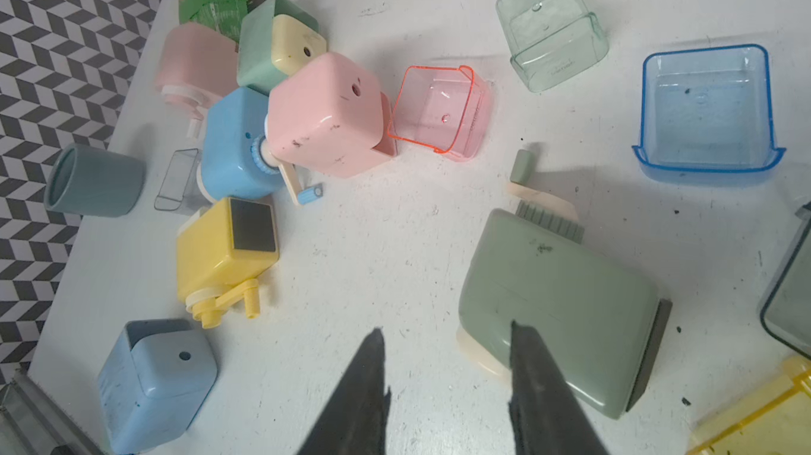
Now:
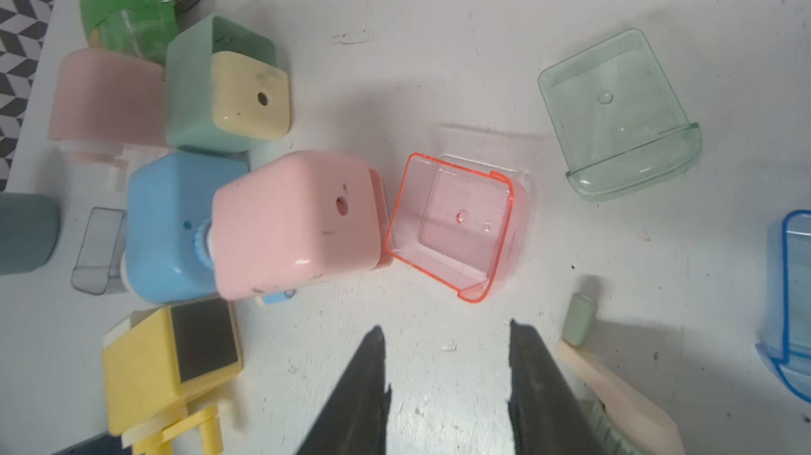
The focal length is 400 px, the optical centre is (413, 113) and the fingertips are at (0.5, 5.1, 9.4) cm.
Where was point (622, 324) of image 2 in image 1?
[554, 171]
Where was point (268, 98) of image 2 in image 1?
[311, 52]
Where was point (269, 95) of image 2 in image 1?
[311, 50]
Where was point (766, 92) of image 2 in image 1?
out of view
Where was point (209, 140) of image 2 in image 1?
[267, 79]
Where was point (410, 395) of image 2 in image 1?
[402, 252]
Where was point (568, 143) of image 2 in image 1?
[512, 38]
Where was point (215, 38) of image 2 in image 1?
[276, 11]
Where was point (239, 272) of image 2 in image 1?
[284, 133]
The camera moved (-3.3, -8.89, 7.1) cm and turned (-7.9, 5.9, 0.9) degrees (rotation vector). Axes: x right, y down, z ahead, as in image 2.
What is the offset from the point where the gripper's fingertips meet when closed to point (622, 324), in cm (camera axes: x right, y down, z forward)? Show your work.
Same point in image 1: (554, 171)
Lens distortion: small
Corrected for the turn = (554, 171) rotated by (7.9, -5.9, -0.9) degrees = (508, 113)
Disparity in y = 113 - 324 = -211 px
Pixels from centre = 113 - 113 = 0 px
Depth = (focal length * move down - pixels from centre * move ahead) / disparity = (400 * (-8.89) - 0 * 7.1) / (-211) = (-3556 - 0) / (-211) = -3556 / (-211) = 16.9 cm
Right of the camera: about 8.8 cm
Down from the camera: about 8.3 cm
From the fingertips = (right, down, depth) - fingertips = (8.8, 8.3, 16.9) - (0.5, 5.1, 9.4) = (8.3, 3.2, 7.5) cm
Is that point where the fingertips would close? no
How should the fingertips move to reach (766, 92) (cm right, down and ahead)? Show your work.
Same point in image 1: out of view, so can't triangulate
Estimated depth: about 17.1 cm
Right of the camera = (x - centre x) * depth / focal length = (766 - 413) * 17.1 / 400 = 15.1 cm
Down from the camera = (y - centre y) * depth / focal length = (92 - 113) * 17.1 / 400 = -0.9 cm
From the fingertips = (right, down, depth) - fingertips = (15.1, -0.9, 17.1) - (0.5, 5.1, 9.4) = (14.6, -6.0, 7.7) cm
Is that point where the fingertips would close? no
